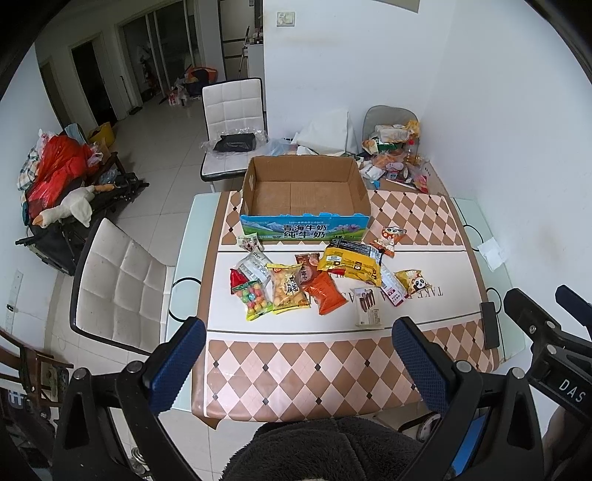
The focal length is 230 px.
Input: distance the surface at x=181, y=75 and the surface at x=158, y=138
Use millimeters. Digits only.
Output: 1873
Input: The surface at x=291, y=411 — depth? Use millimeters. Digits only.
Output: 411
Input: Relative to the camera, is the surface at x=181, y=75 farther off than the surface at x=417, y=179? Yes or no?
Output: Yes.
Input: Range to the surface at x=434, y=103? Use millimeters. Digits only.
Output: 949
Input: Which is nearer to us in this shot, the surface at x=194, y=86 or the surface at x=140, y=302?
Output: surface at x=140, y=302
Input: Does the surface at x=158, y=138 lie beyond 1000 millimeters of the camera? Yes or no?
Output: Yes.
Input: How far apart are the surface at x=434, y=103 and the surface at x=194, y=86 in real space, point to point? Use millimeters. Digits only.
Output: 3485
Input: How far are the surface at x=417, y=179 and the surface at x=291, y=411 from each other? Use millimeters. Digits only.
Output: 1284
